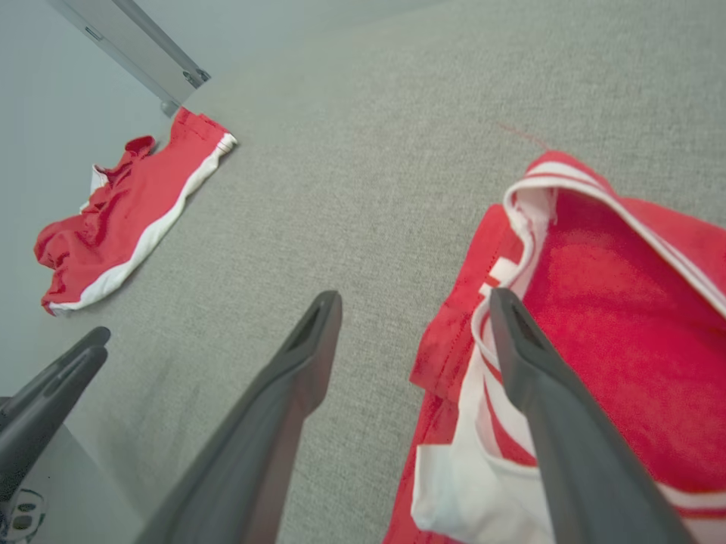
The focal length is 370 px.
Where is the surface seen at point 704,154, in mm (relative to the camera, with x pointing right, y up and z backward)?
(146, 51, -143)

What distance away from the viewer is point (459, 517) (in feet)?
0.382

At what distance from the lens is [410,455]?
6.07 inches

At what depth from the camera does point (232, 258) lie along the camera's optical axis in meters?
0.292

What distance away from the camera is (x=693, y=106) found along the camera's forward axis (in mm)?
155

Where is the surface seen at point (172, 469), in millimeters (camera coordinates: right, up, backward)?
(-123, -128, -250)

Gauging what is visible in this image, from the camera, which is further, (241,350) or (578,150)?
(241,350)

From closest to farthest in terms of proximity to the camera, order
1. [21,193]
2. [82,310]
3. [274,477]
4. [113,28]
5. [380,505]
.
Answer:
1. [274,477]
2. [380,505]
3. [82,310]
4. [21,193]
5. [113,28]

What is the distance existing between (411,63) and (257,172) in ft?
0.508

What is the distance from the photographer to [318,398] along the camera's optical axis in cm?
8.7

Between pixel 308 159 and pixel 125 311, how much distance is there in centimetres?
22.4

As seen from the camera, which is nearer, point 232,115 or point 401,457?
point 401,457

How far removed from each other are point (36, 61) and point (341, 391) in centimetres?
108.8

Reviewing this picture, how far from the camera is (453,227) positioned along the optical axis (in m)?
0.194

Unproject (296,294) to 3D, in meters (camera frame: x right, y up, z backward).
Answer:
(-0.041, -0.014, -0.238)

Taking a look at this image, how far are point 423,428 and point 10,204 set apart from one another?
3.526 feet

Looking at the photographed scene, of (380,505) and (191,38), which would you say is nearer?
(380,505)

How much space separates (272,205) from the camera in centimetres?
29.4

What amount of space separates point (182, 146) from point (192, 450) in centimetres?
34.5

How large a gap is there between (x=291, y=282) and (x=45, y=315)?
409mm

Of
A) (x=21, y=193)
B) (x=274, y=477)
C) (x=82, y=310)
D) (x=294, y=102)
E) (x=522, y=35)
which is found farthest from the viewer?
(x=21, y=193)

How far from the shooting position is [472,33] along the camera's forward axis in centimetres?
27.2

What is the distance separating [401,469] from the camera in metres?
0.161
